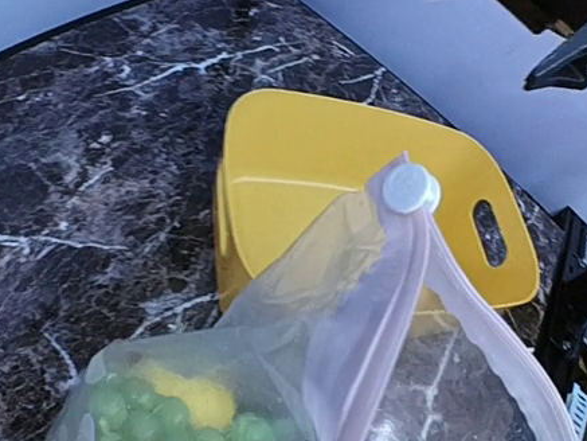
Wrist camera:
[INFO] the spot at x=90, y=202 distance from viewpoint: 40.3 cm
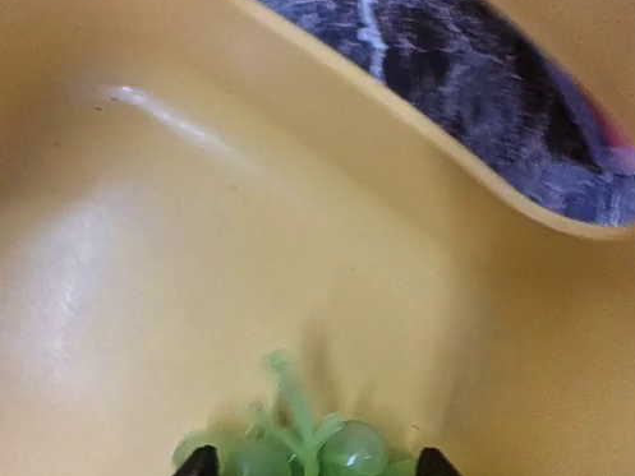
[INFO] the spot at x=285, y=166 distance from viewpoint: 12.6 cm
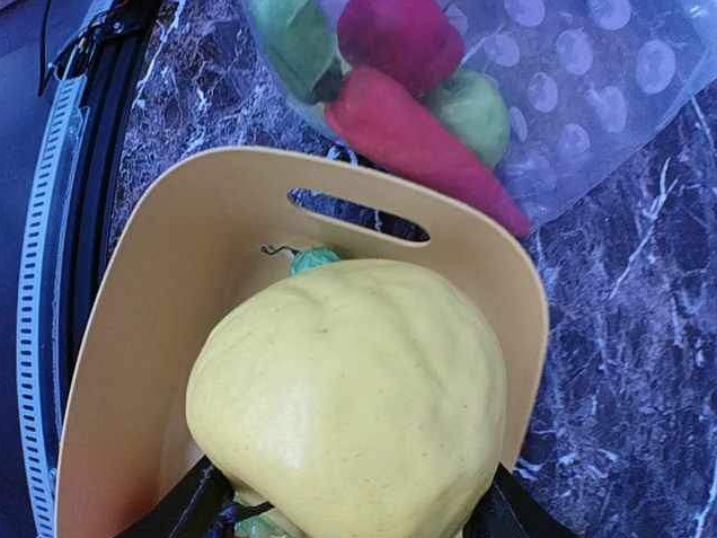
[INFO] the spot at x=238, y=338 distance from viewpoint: 7.1 cm
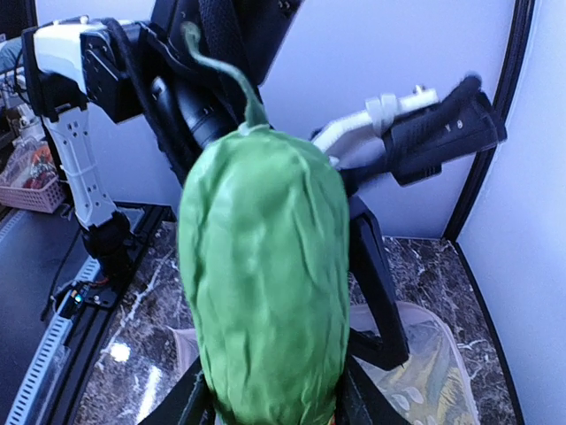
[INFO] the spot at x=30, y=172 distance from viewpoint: 68.4 cm
